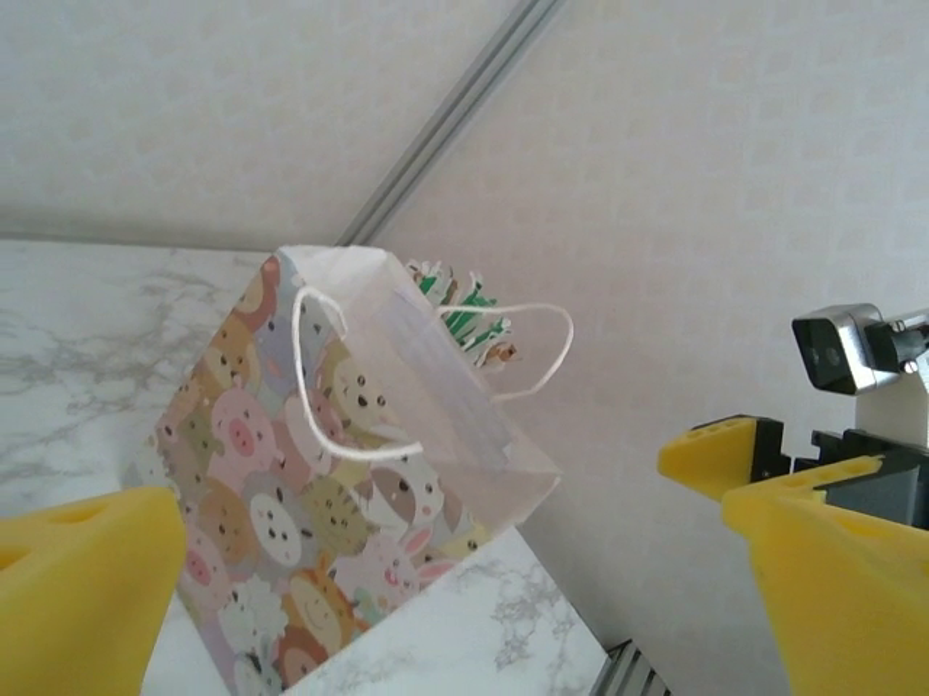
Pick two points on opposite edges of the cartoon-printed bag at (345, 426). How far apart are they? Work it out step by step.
Actual size ≈ 20.4 cm
Edges: (247, 291), (447, 568)
Size in pixels = √((447 − 247)² + (568 − 291)²) = 342 px
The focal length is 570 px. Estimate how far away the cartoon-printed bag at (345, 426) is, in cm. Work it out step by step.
Depth = focal length × actual size / size in pixels = 570 × 20.4 / 342 = 34.0 cm
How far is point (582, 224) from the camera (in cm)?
76.0
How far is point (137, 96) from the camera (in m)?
0.53
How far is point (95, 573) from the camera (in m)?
0.07
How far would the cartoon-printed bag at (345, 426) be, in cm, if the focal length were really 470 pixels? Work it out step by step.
Depth = focal length × actual size / size in pixels = 470 × 20.4 / 342 = 28.0 cm
